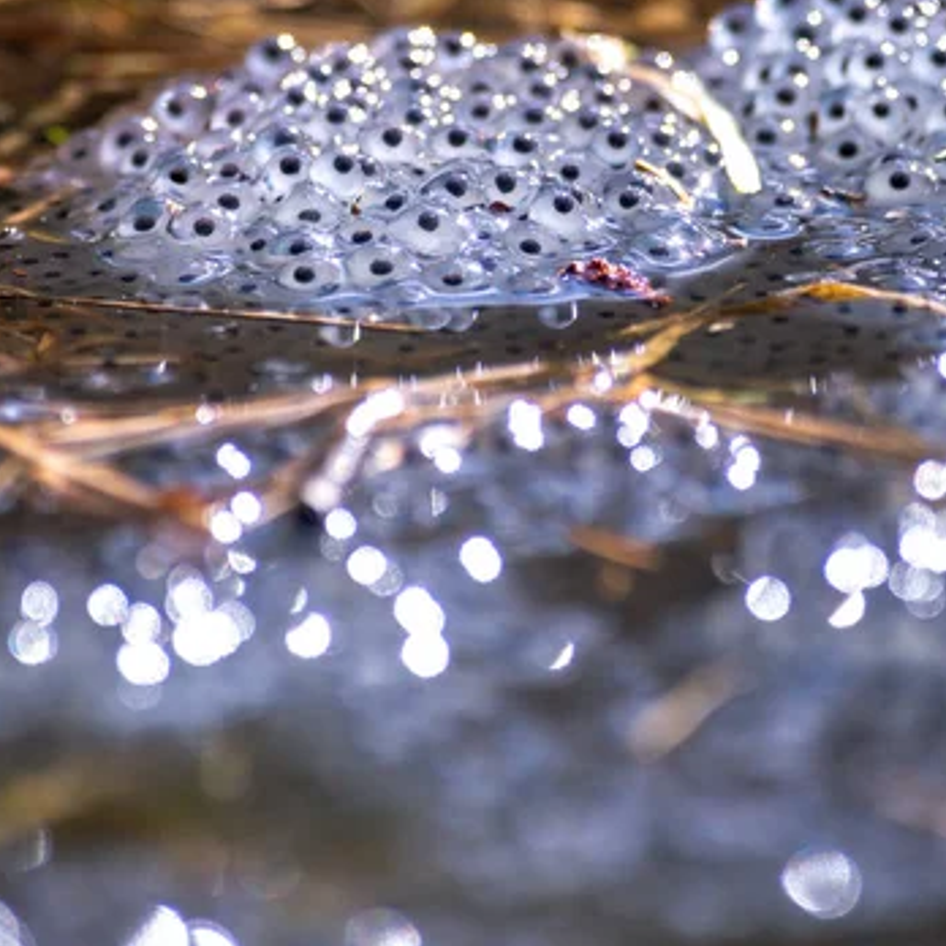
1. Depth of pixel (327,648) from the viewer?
Pixel (327,648) sits about 19.6 inches away.
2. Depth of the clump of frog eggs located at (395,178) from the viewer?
The clump of frog eggs located at (395,178) sits about 24.1 inches away.
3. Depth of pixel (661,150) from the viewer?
Pixel (661,150) sits about 24.5 inches away.
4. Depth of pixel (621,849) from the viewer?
Pixel (621,849) sits about 18.2 inches away.
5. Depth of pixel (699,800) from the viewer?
Pixel (699,800) sits about 18.5 inches away.
